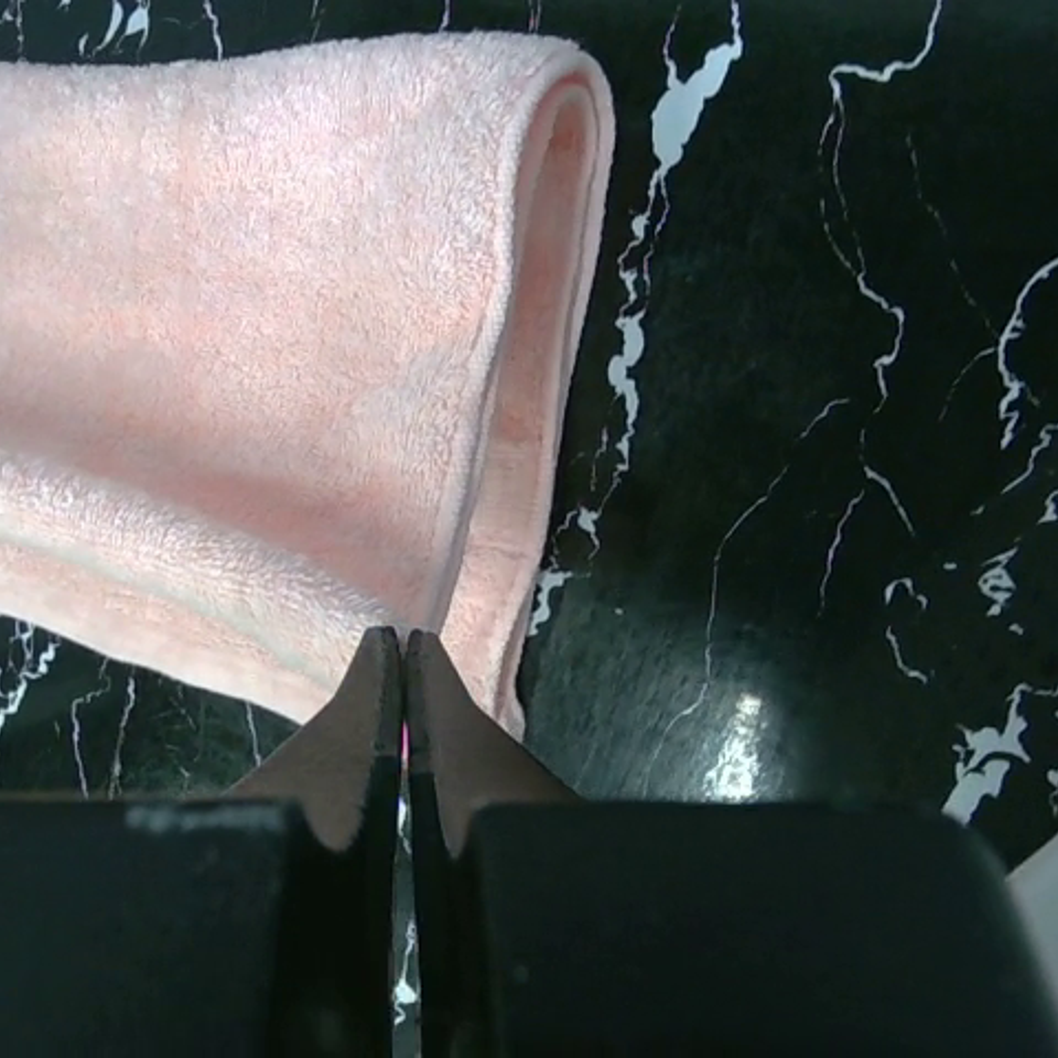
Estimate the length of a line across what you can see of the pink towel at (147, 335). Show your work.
Actual size ≈ 17.5 cm
Endpoints: (128, 660), (164, 66)
Size in pixels = √((164 − 128)² + (660 − 66)²) = 595 px
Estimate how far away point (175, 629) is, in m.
0.268
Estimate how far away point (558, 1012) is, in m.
0.029
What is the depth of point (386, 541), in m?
0.188
